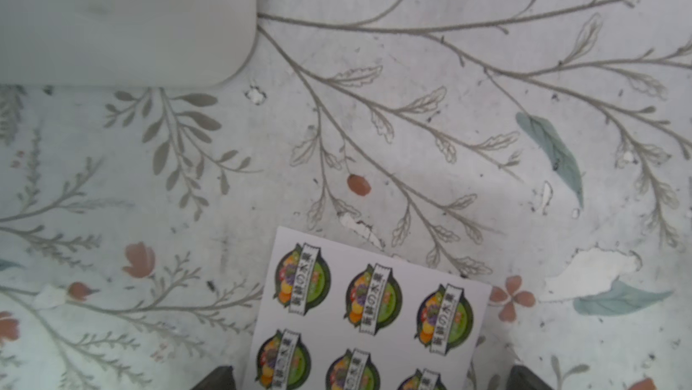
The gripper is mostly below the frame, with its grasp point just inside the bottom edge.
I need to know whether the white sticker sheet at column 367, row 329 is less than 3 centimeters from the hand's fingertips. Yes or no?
Yes

